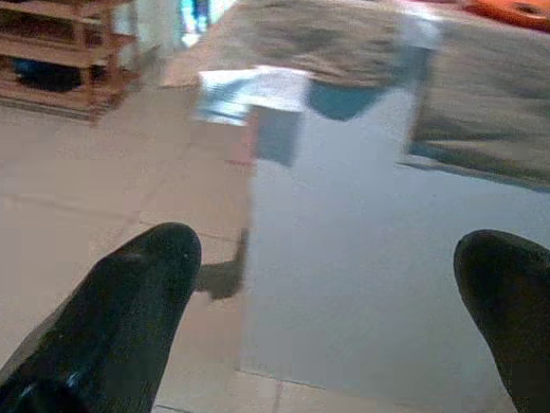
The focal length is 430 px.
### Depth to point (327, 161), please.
0.646 m

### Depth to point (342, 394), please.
0.945 m

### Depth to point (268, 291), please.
0.831 m

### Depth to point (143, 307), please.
0.074 m

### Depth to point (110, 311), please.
0.067 m

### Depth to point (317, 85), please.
0.580 m

